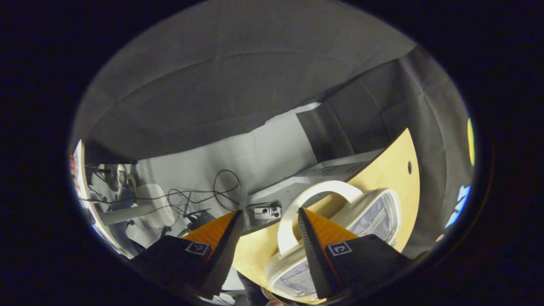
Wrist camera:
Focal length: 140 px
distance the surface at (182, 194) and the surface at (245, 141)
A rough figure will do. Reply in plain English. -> Between the surface at (182, 194) and the surface at (245, 141), the distance is 32 inches.
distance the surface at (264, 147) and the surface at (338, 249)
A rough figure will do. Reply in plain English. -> Between the surface at (264, 147) and the surface at (338, 249), the distance is 45 inches.
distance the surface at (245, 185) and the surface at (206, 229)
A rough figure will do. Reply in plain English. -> Between the surface at (245, 185) and the surface at (206, 229), the distance is 41 inches.
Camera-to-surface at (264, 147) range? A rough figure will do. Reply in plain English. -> The camera is separated from the surface at (264, 147) by 47 inches.
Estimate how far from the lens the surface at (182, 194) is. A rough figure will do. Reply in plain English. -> The image puts the surface at (182, 194) at a depth of 38 inches.
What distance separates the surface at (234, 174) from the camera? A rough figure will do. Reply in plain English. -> The surface at (234, 174) is at a depth of 43 inches.
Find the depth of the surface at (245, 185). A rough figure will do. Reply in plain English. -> From the lens, the surface at (245, 185) is about 44 inches away.
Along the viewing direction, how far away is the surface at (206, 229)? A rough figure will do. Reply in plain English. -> Along the camera's viewing axis, the surface at (206, 229) is 4 inches out.
